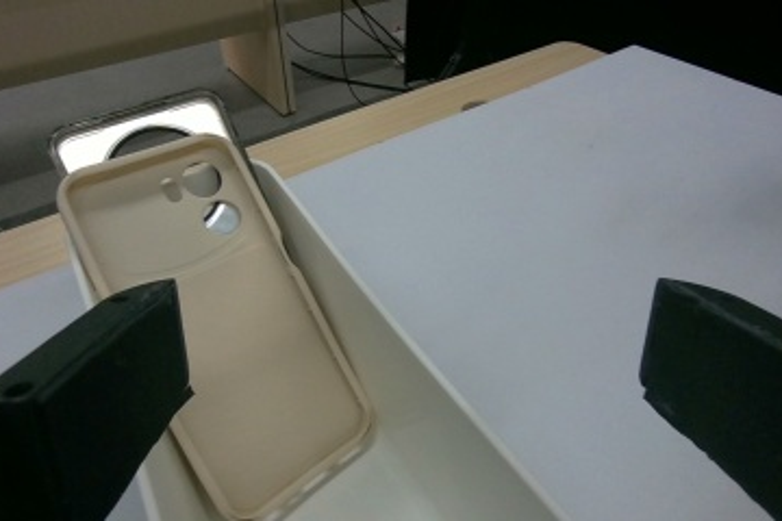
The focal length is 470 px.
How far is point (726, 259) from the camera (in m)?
0.33
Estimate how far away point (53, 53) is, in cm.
129.0
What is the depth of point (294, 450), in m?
0.22
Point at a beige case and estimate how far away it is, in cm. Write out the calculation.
Location: (166, 222)
Edges: (133, 155), (306, 493)
Size in pixels = √((306 − 133)² + (493 − 155)²) = 380 px
Actual size ≈ 17.3 cm
Distance = focal length × actual size / size in pixels = 470 × 17.3 / 380 = 21.4 cm
